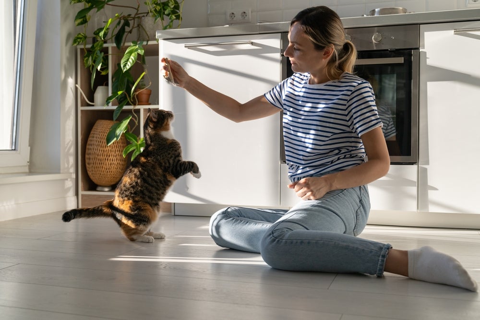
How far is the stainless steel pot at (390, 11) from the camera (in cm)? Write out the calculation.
Opposite edges: (369, 12), (406, 9)
Actual span ≈ 21.4 cm
Span in pixels = √((406 − 369)² + (12 − 9)²) = 37 px
Focal length ≈ 510 px
Distance from the camera = focal length × actual span / span in pixels = 510 × 21.4 / 37 = 295.0 cm
